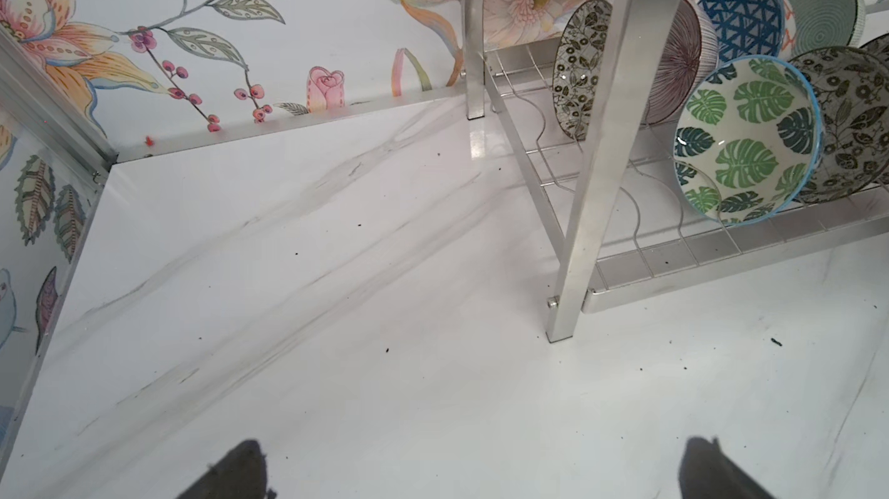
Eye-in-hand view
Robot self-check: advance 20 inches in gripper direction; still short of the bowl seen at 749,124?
No.
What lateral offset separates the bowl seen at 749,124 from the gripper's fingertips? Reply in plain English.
Around 9.6 inches right.
